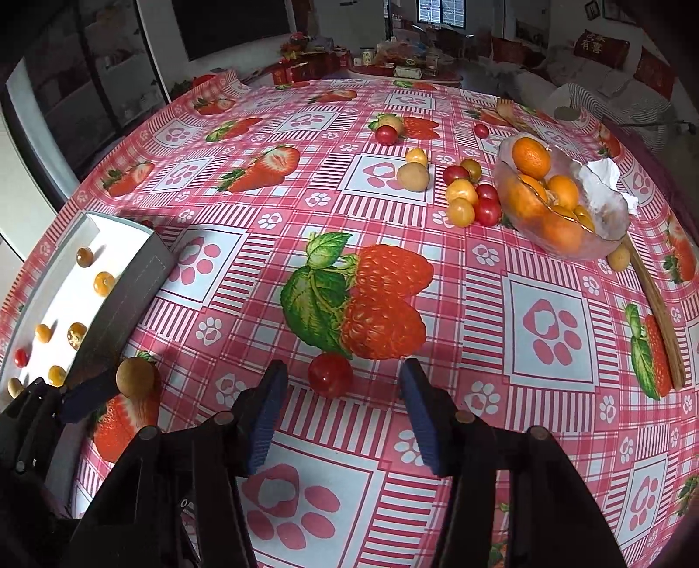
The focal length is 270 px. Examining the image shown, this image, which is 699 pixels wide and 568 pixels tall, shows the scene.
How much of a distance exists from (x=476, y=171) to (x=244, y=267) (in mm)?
199

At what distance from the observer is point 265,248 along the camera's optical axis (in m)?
0.179

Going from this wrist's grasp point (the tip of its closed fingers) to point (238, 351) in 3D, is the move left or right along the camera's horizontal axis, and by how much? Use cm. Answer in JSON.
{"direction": "left", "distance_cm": 5.9}

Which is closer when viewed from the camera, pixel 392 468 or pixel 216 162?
pixel 392 468

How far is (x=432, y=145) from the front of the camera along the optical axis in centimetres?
24.1

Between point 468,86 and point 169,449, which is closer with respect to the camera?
point 169,449

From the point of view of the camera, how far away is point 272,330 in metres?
0.145

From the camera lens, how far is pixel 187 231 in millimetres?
201

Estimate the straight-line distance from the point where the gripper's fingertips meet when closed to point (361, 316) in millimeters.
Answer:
33

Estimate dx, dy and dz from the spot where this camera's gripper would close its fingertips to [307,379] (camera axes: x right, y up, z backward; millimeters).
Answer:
(-19, -4, 0)

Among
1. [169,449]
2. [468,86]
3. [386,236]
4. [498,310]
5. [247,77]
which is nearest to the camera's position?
[169,449]

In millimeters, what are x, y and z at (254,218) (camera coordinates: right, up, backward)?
(-70, 63, -198)

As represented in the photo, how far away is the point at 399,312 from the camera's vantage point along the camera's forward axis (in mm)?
145

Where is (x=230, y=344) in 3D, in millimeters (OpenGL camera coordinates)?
(-64, -26, -143)

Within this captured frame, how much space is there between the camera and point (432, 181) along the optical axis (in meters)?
0.205

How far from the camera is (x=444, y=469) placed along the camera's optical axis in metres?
0.061

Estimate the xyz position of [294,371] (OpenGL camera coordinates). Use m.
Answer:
(-0.025, -0.037, -0.132)

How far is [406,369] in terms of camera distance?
0.106 m

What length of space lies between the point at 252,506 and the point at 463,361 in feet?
0.424

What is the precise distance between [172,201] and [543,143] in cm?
37.0

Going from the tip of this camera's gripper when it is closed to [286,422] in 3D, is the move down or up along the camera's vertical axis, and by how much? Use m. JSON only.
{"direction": "down", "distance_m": 0.023}

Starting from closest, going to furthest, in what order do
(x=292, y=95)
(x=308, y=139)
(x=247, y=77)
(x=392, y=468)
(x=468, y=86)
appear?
(x=392, y=468), (x=308, y=139), (x=292, y=95), (x=247, y=77), (x=468, y=86)

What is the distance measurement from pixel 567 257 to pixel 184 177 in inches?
15.28

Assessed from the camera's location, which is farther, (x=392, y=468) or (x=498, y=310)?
(x=498, y=310)

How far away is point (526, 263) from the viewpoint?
0.154 meters

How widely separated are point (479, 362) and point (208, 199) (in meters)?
0.258

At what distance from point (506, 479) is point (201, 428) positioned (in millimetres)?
135
